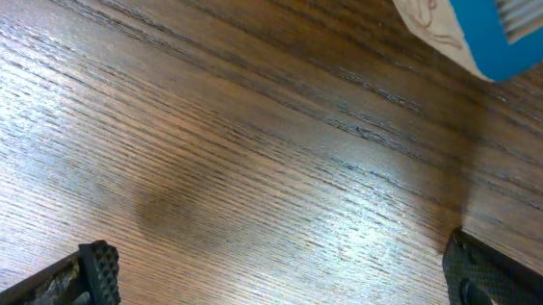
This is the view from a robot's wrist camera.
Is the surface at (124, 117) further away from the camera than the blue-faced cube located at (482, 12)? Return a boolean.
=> true
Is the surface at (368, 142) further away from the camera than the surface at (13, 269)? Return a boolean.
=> false
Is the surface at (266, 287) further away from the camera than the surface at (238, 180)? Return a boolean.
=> true
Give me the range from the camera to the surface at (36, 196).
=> Close to 9.8 cm.
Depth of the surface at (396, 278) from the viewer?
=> About 10.9 cm from the camera.
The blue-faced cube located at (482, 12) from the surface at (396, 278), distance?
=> Best guess: 9.6 cm.
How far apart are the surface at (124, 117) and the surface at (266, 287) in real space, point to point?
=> Just about 7.7 cm.
